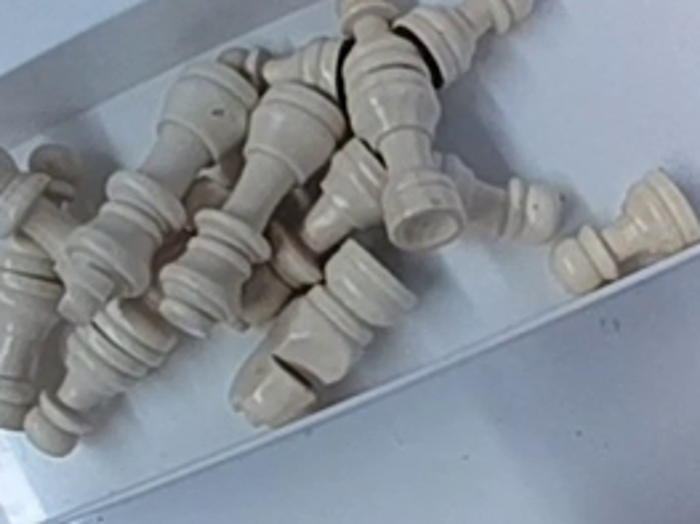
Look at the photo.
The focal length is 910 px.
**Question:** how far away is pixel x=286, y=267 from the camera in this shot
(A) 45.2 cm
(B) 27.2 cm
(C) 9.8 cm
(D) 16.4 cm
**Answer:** (D)

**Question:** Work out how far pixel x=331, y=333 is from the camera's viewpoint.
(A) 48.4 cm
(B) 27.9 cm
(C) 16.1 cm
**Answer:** (C)

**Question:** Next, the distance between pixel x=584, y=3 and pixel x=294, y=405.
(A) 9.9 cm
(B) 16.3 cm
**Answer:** (A)

